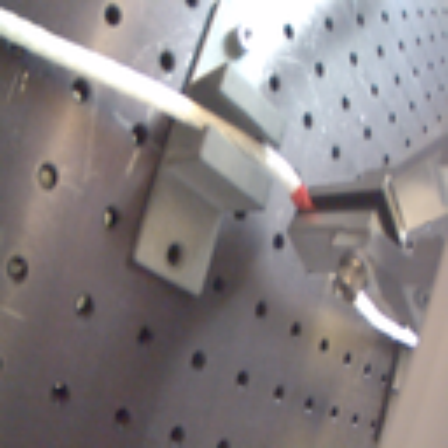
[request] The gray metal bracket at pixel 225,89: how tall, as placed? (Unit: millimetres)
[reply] 28mm
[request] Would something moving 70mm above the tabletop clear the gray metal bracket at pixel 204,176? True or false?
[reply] true
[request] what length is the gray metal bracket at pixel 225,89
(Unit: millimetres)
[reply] 30mm
